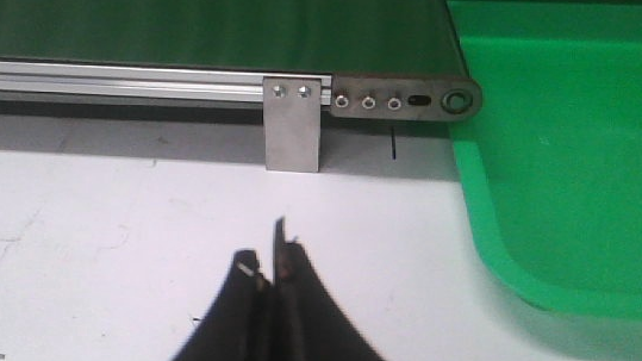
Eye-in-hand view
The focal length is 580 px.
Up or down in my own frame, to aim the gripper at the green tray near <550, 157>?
down

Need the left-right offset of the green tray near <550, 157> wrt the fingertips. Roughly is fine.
7 inches to the right

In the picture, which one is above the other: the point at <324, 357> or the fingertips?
the fingertips

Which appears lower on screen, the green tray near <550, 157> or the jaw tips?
the jaw tips

